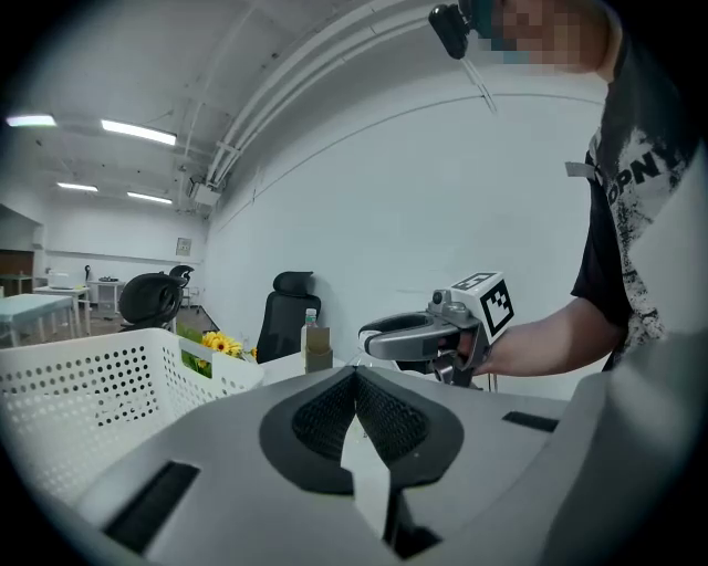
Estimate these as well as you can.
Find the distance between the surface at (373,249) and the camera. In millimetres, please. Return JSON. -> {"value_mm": 863}
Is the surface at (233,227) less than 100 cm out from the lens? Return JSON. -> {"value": false}
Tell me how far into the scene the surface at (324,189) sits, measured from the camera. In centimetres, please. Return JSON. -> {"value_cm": 110.5}
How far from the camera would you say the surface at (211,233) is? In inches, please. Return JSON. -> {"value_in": 143.4}
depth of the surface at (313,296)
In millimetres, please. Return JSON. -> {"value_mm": 985}
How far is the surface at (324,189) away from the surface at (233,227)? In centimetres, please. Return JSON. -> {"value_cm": 218.0}
